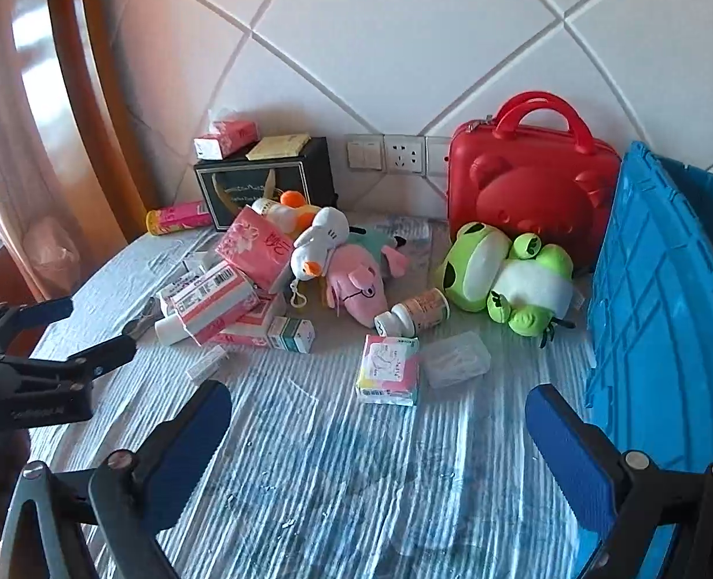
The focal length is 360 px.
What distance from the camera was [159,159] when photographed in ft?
2.90

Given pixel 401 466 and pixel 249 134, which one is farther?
pixel 249 134

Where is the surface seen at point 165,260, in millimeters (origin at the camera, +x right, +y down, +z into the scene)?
(-454, -67, 757)

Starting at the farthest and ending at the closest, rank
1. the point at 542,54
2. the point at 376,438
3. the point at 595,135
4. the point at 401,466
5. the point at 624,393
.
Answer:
the point at 595,135
the point at 542,54
the point at 376,438
the point at 401,466
the point at 624,393

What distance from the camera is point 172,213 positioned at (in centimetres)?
80.2

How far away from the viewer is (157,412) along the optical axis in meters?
0.47

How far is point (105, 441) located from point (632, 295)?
713mm

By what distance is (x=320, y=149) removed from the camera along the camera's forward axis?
0.69m

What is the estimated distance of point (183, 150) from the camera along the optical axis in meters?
0.84

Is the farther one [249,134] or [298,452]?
[249,134]

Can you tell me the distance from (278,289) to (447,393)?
284mm

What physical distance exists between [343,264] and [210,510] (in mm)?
386

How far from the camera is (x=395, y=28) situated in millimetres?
506

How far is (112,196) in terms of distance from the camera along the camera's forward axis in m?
0.86

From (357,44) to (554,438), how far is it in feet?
2.24

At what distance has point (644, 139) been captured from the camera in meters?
0.46

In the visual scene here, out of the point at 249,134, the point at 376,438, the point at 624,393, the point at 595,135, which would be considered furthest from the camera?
the point at 249,134

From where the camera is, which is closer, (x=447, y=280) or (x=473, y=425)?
(x=473, y=425)

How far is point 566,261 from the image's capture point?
1.464ft

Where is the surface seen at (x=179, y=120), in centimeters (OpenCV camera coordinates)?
(-46.9, -43.7, 77.2)

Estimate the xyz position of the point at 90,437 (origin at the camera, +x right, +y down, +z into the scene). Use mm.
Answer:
(-445, 246, 429)

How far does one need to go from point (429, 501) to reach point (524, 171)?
463 millimetres

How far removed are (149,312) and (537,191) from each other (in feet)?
2.39
